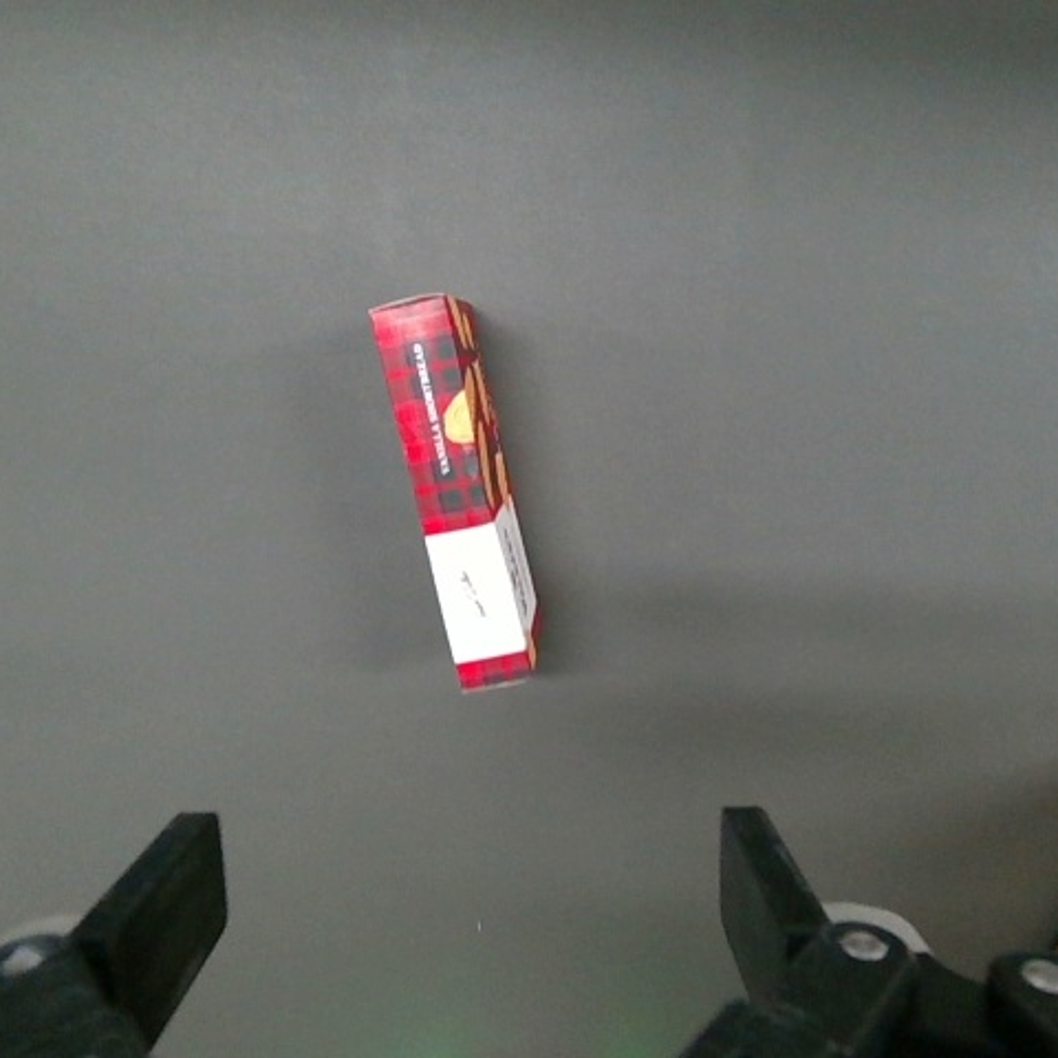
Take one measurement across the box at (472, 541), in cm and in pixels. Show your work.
True size: about 21.5 cm
Edge pixels: (417, 296), (504, 681)
Size in pixels = sqrt((504 - 417)^2 + (681 - 296)^2) = 395 px
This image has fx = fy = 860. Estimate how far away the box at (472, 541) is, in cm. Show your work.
Distance from the camera = focal length * true size / size in pixels = 860 * 21.5 / 395 = 46.8 cm
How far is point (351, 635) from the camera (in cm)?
58.1
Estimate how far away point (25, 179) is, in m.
0.528
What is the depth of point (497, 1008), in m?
0.634
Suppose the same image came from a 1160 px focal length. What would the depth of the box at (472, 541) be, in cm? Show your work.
Distance from the camera = focal length * true size / size in pixels = 1160 * 21.5 / 395 = 63.1 cm
